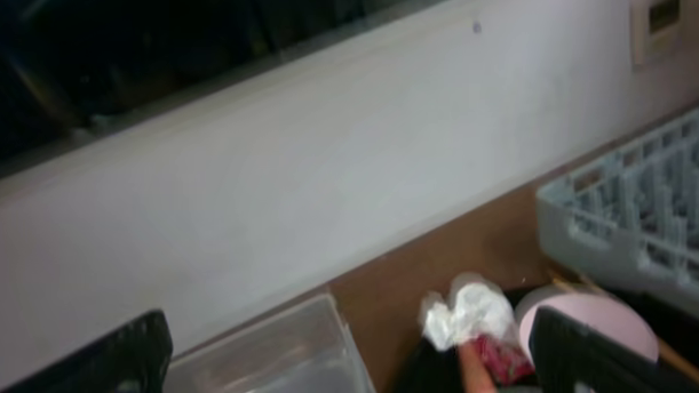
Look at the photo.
- Say which is more distant from the camera: point (x=497, y=302) or point (x=235, y=63). Reply in plain English.
- My answer is point (x=235, y=63).
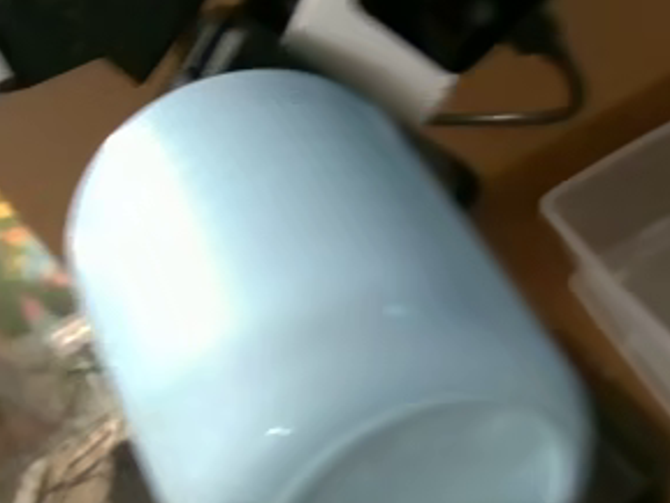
- Say which is more distant from the camera: point (x=297, y=77) or point (x=355, y=35). Reply in plain English.
- My answer is point (x=355, y=35).
